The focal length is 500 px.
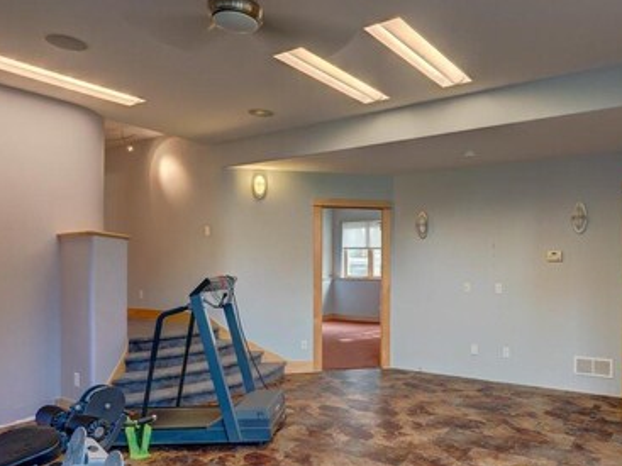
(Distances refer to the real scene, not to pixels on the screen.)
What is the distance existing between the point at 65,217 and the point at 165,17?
340cm

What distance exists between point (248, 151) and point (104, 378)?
2800mm

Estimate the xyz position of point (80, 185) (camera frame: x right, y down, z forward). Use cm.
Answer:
(-212, -44, 527)

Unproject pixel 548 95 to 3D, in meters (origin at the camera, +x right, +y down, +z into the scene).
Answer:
(1.84, -1.06, 3.66)

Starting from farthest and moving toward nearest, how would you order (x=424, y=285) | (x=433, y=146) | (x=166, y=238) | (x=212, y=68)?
(x=166, y=238)
(x=424, y=285)
(x=433, y=146)
(x=212, y=68)

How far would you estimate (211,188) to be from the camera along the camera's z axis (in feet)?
21.9

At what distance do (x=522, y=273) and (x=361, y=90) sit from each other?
2772 mm

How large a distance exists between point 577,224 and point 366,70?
9.49ft

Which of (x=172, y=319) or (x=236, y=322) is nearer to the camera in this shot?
(x=236, y=322)

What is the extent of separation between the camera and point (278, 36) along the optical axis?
10.00 feet

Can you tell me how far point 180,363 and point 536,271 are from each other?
154 inches

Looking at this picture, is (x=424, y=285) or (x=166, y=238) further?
(x=166, y=238)

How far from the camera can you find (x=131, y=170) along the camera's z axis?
26.6 ft

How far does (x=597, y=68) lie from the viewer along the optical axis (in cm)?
340

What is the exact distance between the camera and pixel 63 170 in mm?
5151

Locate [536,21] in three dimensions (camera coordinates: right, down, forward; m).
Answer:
(1.34, -1.26, 2.84)

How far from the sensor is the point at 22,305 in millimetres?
4820

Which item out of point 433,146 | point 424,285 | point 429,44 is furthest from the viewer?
point 424,285

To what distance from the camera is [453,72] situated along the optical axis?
12.1 ft

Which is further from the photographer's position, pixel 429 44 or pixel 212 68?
pixel 212 68

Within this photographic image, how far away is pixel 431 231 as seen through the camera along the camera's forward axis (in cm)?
615

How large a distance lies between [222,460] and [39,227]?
9.00 ft

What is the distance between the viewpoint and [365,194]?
21.4 feet
